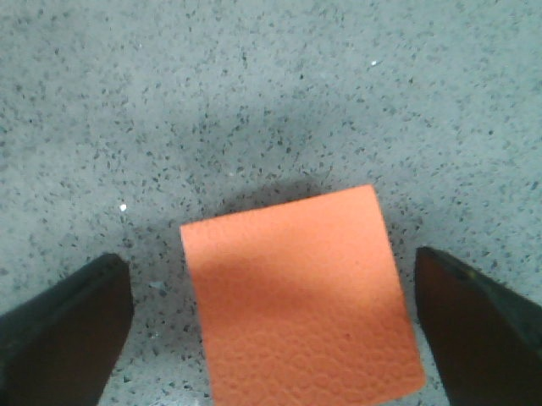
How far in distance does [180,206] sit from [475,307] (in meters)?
0.129

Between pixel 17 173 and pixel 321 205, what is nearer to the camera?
pixel 321 205

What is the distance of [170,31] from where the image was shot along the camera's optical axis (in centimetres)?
20.3

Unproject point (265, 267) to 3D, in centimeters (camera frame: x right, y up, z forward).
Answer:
(-0.2, -2.4, 11.8)

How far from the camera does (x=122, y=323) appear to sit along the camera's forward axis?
0.320 ft

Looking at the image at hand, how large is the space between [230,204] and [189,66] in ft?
0.231

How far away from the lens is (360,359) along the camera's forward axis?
0.114 m

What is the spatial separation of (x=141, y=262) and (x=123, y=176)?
0.127ft

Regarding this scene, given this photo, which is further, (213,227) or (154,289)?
(154,289)

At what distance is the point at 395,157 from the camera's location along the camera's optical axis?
0.197 metres

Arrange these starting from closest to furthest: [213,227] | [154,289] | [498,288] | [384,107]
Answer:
1. [498,288]
2. [213,227]
3. [154,289]
4. [384,107]

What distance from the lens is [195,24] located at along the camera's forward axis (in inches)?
8.09

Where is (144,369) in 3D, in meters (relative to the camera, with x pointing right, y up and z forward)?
(-0.050, -0.073, 0.165)

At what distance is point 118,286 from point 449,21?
0.209 meters

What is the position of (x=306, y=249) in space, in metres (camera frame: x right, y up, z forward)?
(0.010, -0.019, 0.120)

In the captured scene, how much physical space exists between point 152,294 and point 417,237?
0.387 feet

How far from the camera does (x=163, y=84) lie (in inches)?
7.71

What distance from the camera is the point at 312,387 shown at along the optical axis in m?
0.111

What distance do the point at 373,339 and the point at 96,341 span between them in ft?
0.234

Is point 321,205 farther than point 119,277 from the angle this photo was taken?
Yes

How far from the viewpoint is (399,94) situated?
20.6 centimetres

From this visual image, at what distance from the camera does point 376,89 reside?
8.09 inches

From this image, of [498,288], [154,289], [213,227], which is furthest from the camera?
[154,289]
